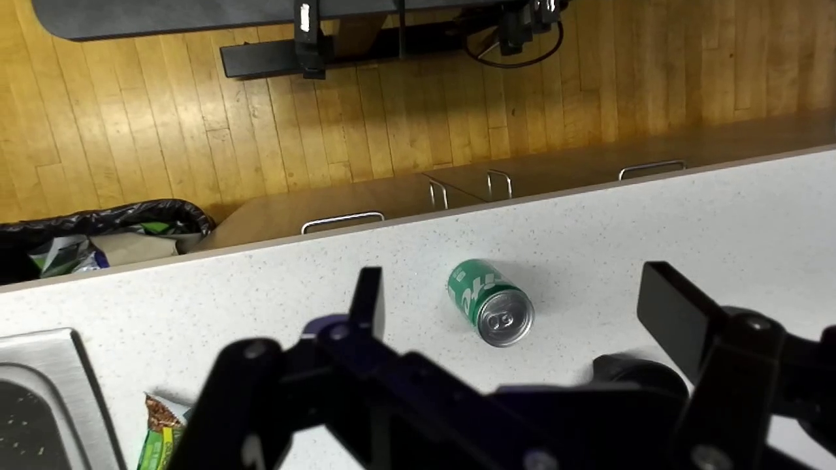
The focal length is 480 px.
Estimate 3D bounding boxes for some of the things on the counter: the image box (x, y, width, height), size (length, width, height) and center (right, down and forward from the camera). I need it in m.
green soda can: [447, 259, 87, 88]; [0.056, 0.051, 0.112]; [0.063, 0.058, 0.468] m

